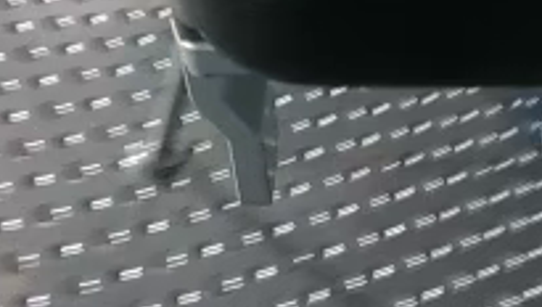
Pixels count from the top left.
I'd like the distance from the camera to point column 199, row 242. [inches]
10.9
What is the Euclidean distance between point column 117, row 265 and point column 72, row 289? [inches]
0.6
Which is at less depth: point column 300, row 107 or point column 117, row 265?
point column 117, row 265
